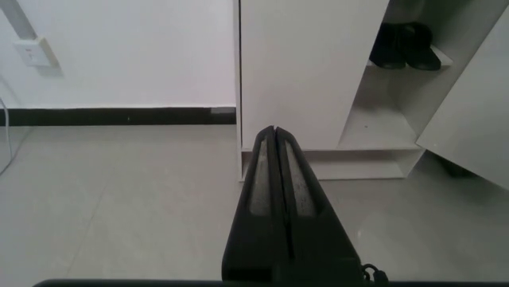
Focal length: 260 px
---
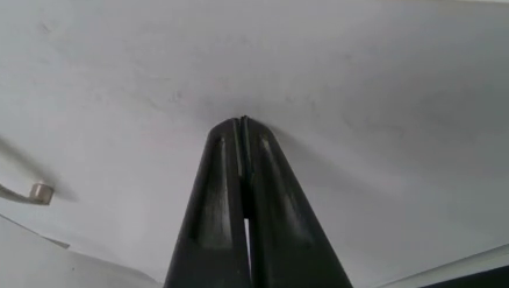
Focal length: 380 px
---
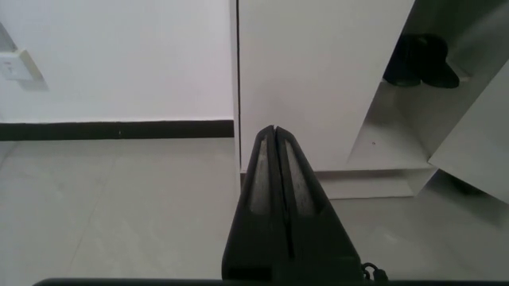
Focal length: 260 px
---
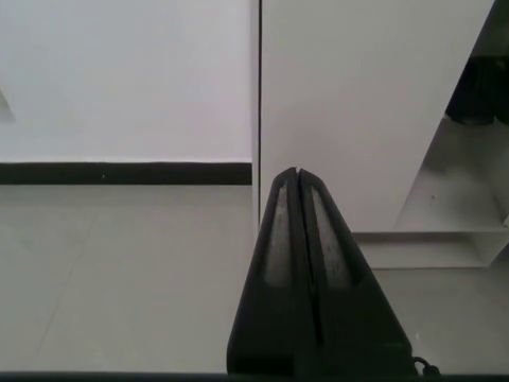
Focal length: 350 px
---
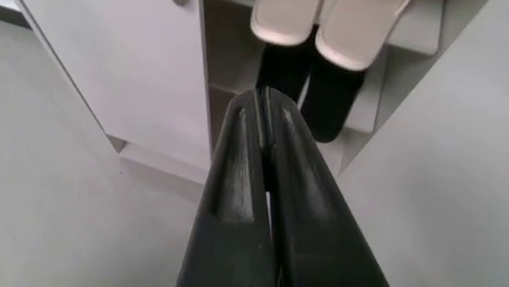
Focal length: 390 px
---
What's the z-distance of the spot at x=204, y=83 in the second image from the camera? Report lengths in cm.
12.5
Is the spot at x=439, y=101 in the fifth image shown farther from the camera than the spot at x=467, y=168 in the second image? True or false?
true
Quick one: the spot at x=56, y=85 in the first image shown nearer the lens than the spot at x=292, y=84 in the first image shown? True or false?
false
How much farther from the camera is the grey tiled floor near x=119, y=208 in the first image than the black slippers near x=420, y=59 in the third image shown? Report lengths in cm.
16.9
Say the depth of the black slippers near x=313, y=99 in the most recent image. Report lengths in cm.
73.2
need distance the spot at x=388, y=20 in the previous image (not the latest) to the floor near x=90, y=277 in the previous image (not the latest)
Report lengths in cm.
80.3
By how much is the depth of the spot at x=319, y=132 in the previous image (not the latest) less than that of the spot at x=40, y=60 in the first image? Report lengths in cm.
29.3
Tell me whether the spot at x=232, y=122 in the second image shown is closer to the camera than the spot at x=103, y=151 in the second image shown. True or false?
true
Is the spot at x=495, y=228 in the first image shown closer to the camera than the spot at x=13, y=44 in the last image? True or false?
true
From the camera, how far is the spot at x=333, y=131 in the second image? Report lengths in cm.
13.6
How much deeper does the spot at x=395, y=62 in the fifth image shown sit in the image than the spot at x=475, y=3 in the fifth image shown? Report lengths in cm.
29.3
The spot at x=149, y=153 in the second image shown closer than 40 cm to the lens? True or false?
true
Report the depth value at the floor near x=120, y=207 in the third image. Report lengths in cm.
79.4
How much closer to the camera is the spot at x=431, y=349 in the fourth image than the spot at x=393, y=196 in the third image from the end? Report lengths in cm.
11.9
